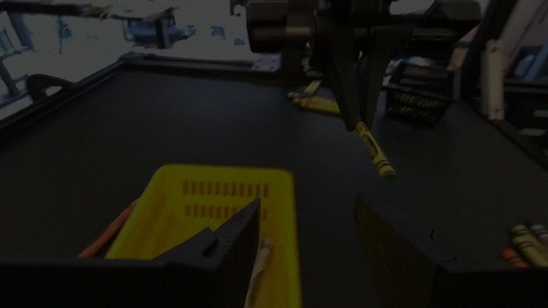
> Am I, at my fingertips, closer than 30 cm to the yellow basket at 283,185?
Yes
